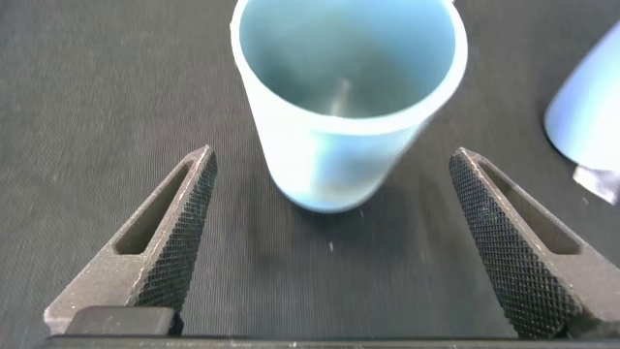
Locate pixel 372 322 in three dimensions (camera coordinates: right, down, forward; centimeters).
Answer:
(3.4, 7.4, 15.5)

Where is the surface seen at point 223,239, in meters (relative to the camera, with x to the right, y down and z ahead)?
(-0.044, 0.037, 0.172)

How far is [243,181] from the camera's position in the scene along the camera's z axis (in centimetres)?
18.6

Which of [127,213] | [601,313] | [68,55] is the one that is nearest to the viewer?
[601,313]

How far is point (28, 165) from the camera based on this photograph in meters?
0.190

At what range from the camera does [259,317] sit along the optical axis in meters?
0.155

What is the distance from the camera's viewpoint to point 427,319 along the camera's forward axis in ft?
0.509

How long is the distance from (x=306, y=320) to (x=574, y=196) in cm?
17.0

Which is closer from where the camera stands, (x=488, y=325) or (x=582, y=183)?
(x=488, y=325)

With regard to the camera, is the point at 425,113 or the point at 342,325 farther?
the point at 342,325

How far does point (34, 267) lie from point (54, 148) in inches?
2.87

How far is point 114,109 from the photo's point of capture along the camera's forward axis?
20.7cm

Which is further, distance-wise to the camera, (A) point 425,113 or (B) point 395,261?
(B) point 395,261

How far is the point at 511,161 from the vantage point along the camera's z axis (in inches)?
7.50

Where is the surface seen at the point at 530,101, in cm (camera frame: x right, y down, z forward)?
(15.2, -4.8, 20.7)

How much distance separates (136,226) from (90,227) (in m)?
0.114

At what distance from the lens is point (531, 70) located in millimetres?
217

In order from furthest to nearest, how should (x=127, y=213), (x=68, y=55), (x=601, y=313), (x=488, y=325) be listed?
(x=68, y=55)
(x=127, y=213)
(x=488, y=325)
(x=601, y=313)

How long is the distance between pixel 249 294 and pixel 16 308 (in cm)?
11.7

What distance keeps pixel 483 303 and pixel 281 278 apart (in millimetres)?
104

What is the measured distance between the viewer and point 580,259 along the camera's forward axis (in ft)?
0.245

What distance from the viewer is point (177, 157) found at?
0.192m

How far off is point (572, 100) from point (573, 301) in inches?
6.17
